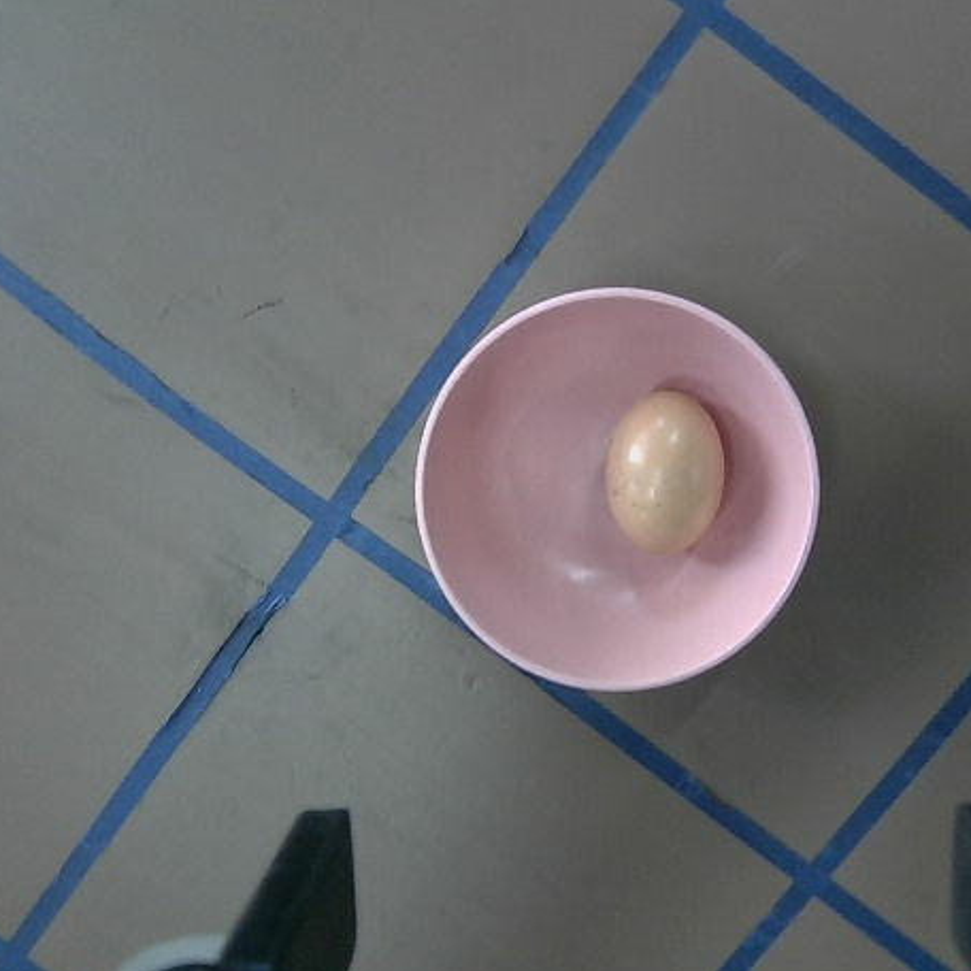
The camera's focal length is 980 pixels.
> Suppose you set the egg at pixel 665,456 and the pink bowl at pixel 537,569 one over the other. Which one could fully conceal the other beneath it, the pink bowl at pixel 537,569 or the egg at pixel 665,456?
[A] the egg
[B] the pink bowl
B
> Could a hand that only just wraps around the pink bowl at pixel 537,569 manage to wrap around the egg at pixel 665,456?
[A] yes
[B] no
A
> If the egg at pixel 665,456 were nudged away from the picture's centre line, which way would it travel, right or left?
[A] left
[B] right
B
